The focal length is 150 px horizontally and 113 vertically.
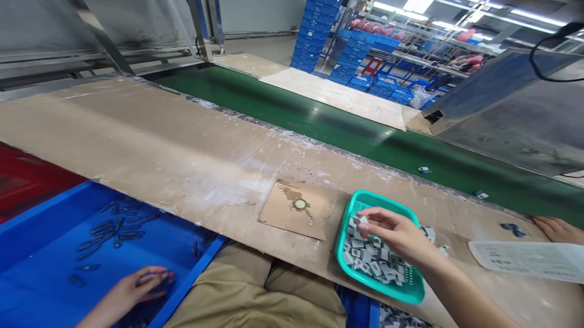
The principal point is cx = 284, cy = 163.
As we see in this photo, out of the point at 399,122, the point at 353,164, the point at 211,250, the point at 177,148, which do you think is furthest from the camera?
the point at 399,122

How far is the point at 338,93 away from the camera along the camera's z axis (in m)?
0.850

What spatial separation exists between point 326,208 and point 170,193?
351 millimetres

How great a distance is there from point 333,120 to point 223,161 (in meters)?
0.516

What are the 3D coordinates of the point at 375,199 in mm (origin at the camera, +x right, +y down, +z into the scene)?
(214, 112, 340)

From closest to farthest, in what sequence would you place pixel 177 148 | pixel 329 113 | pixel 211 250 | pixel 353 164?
pixel 211 250
pixel 177 148
pixel 353 164
pixel 329 113

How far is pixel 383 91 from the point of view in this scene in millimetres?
2694

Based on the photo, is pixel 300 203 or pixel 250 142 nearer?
pixel 300 203

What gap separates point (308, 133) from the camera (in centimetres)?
53.5

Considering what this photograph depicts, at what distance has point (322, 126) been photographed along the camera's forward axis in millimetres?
582

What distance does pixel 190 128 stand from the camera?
432mm

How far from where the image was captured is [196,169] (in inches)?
13.93

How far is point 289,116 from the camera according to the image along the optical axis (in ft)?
1.921

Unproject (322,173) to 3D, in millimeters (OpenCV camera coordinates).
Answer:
(112, 38, 425)

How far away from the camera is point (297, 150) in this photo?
0.464 m

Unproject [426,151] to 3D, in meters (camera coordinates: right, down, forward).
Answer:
(0.613, -0.071, 0.622)

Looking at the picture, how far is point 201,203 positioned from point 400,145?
2.476ft

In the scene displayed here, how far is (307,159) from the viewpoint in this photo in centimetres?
44.7

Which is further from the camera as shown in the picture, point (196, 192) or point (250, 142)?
point (250, 142)

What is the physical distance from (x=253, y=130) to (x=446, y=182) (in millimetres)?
724

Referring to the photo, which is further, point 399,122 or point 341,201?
point 399,122

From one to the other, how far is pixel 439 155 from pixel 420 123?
0.364 metres

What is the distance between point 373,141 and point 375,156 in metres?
0.113
